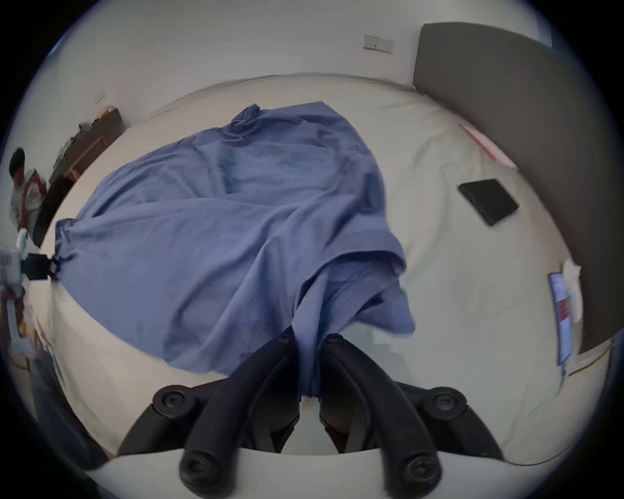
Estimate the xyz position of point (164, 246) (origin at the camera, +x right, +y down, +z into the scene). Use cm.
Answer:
(-14.5, -0.3, 14.5)

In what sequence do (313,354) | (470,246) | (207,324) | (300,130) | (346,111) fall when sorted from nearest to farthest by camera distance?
(313,354), (207,324), (470,246), (300,130), (346,111)

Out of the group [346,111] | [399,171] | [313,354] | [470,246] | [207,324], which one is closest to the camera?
[313,354]

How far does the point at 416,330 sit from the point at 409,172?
0.193m

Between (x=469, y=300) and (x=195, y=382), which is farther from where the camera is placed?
(x=469, y=300)

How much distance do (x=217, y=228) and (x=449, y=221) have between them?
0.793ft

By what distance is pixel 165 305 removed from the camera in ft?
0.386

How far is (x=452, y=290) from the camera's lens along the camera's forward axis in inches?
5.11

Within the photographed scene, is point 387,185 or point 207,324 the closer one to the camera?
point 207,324

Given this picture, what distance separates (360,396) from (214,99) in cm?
87.3

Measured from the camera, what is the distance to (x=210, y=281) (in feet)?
0.431

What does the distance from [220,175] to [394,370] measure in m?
0.255

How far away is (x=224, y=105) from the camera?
1.336 ft

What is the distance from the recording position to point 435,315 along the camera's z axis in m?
0.120

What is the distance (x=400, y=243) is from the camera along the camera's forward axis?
15.3cm

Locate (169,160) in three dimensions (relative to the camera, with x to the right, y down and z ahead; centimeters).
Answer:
(-23.9, -15.0, 22.5)

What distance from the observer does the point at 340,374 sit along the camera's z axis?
2.58 inches

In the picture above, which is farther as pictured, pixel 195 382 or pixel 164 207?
pixel 164 207

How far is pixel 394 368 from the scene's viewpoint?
103mm

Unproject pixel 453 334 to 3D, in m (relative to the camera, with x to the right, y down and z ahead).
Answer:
(0.115, 0.069, 0.111)

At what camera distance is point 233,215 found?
0.163 meters

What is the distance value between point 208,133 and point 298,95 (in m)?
0.320
